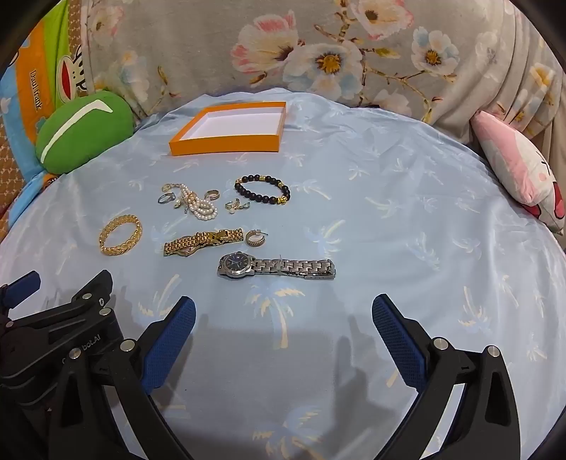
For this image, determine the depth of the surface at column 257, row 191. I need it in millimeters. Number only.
262
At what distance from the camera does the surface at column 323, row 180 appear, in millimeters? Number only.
287
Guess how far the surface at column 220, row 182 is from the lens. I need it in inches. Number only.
10.9
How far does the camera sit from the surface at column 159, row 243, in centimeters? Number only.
19.3
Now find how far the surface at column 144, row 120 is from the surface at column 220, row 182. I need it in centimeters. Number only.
55.9
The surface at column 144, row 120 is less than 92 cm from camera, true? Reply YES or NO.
YES
